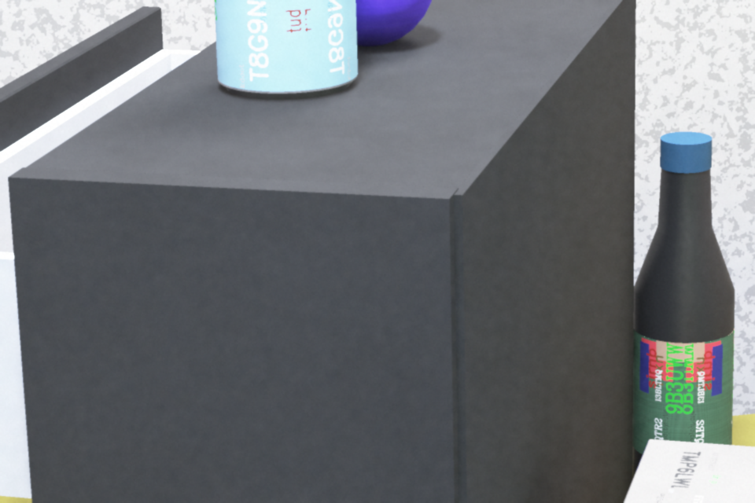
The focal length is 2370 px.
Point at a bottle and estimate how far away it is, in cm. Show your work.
Position in the image: (683, 310)
Opposite edges: (633, 305), (733, 306)
Size in pixels = √((733 − 633)² + (306 − 305)²) = 100 px
Physical size ≈ 5.8 cm
Distance = focal length × physical size / size in pixels = 2370 × 5.8 / 100 = 137.5 cm
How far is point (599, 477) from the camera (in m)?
1.31
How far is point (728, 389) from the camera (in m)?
1.41
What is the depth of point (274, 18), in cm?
107.8
